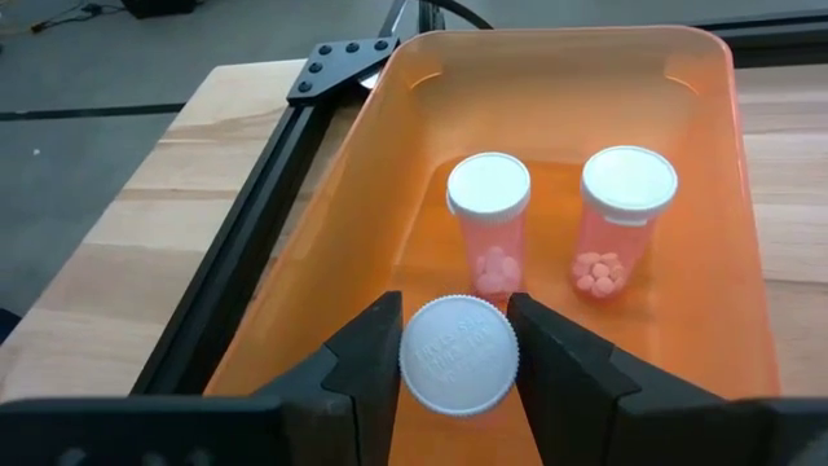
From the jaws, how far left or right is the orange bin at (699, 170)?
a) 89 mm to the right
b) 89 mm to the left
a
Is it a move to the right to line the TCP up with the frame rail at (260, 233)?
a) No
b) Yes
a
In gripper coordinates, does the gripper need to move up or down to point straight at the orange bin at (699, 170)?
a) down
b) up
b
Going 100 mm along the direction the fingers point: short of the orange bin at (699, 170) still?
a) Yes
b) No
b
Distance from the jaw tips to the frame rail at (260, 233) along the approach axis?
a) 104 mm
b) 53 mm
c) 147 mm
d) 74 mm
a
